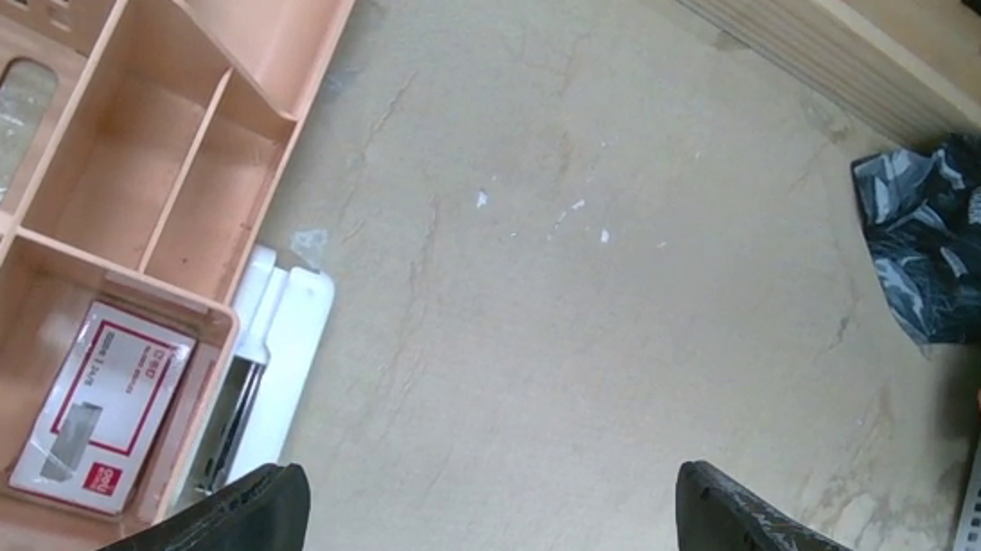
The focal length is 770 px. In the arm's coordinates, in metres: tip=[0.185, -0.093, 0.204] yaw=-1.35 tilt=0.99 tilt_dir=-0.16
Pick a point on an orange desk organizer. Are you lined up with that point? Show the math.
Orange desk organizer: at (114, 182)
Where the gripper would land if lowered vertically: (289, 436)
Gap right in the image: about -0.063 m
Gap up in the image: about 0.094 m
Image right, in the arm's axes = (cos(yaw), sin(yaw)) = (cos(-1.35), sin(-1.35)) = (0.219, -0.976)
Image up, in the arm's axes = (-sin(yaw), cos(yaw)) = (0.976, 0.219)
Move = gap right * image right + gap up * image up = -0.063 * (0.219, -0.976) + 0.094 * (0.976, 0.219) = (0.078, 0.082) m
Goal = tip + move = (0.185, -0.093) + (0.078, 0.082) = (0.263, -0.011) m
Length of the move = sqrt(0.078^2 + 0.082^2) = 0.113 m
Lined up (within 0.02 m)? 0.113 >= 0.02, so no
